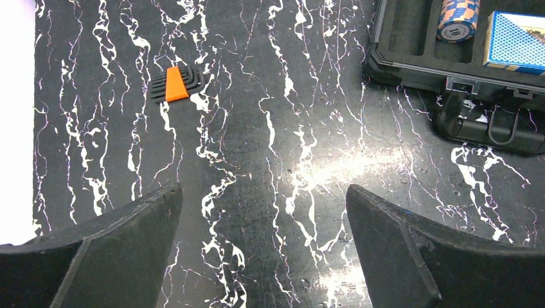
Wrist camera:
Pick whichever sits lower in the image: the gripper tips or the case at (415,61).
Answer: The gripper tips are lower in the image.
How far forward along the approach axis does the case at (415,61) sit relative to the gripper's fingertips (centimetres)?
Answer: 20.6 centimetres or so.
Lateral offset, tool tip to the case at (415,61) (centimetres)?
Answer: 17.3 centimetres to the right or so.
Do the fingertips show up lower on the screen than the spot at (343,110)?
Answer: Yes.
